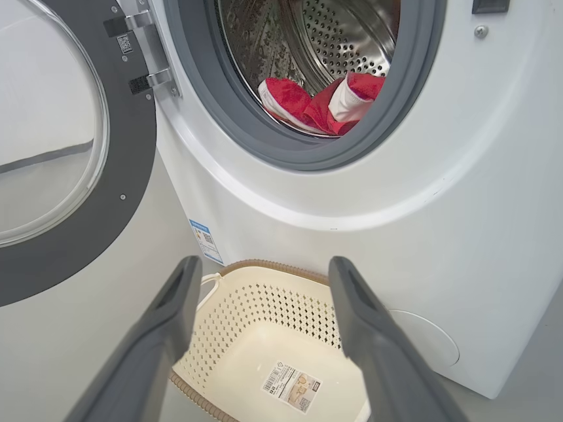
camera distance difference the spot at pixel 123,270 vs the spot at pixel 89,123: 300 millimetres
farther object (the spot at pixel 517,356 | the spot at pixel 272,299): The spot at pixel 272,299
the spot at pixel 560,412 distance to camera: 385 millimetres
